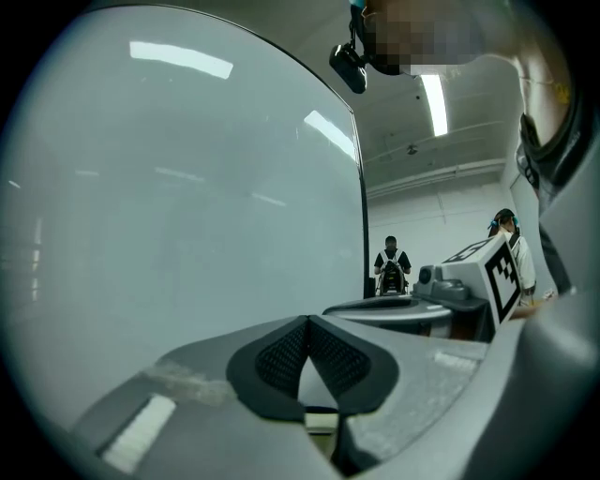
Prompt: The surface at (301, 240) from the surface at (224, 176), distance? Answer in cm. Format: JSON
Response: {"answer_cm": 12.2}

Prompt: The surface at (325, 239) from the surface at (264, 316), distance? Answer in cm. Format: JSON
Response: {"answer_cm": 14.0}

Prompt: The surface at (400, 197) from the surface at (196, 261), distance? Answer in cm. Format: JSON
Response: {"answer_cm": 364.9}

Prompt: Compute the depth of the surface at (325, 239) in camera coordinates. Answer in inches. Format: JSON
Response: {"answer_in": 8.7}

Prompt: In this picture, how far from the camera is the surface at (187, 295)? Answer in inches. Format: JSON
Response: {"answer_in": 4.1}

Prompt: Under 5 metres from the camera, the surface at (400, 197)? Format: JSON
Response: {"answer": true}

